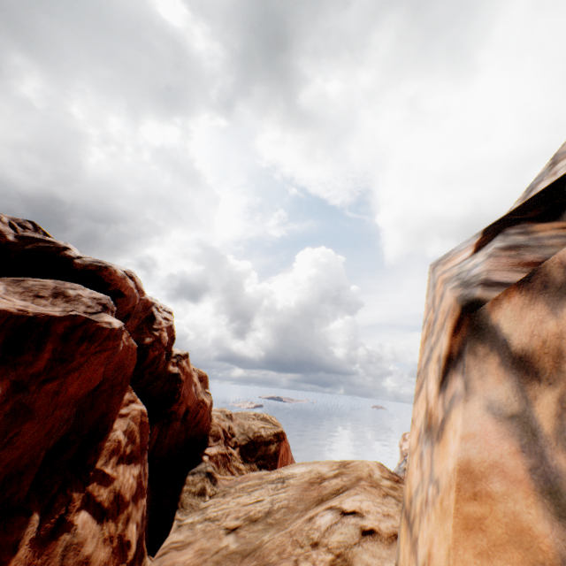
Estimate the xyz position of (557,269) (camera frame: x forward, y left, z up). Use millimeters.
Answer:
(2131, -2068, 103)

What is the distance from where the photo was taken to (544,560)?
5.61 ft

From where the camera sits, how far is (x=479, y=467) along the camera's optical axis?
7.68 feet

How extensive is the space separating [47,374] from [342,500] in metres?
9.81

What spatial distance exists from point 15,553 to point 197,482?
35.2 ft

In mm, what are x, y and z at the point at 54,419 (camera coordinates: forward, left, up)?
(7422, 5995, -3583)

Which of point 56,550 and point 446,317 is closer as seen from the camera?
point 446,317

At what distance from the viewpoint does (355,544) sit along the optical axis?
7988 millimetres

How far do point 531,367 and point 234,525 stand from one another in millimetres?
12515

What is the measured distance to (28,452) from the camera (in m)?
6.65

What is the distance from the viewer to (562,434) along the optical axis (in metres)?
1.85

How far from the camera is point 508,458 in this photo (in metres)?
2.19

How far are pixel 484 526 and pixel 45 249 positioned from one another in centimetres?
1377

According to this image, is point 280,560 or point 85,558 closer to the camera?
point 85,558

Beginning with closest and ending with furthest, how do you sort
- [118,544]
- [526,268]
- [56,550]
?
[526,268] → [56,550] → [118,544]

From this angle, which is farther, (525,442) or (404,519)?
(404,519)

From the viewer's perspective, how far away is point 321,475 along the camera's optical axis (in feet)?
40.5

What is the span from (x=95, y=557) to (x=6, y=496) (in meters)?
2.65

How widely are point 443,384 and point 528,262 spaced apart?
2385mm

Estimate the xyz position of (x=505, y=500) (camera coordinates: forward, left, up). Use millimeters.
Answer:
(2053, -1613, -1581)

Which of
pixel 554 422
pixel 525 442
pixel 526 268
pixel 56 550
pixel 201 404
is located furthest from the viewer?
pixel 201 404

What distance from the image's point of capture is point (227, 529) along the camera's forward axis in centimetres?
1052

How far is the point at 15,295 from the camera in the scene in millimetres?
7559
